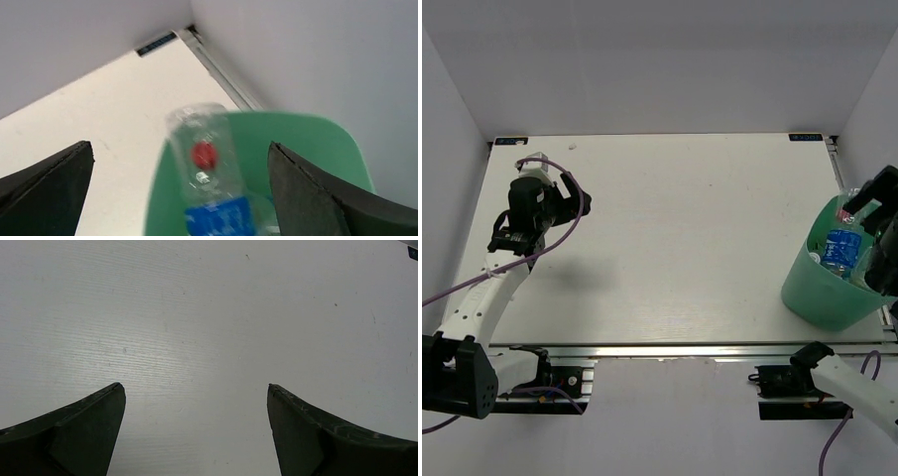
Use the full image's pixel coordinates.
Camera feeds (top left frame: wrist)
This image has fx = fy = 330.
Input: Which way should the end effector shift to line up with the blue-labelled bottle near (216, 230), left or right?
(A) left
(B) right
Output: B
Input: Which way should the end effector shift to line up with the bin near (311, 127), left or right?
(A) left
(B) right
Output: B
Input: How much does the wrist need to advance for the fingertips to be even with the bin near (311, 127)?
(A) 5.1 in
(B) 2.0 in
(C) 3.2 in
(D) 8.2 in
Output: A
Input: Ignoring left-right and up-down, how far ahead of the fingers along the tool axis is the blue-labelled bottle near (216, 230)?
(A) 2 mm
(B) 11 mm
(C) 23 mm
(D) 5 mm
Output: C
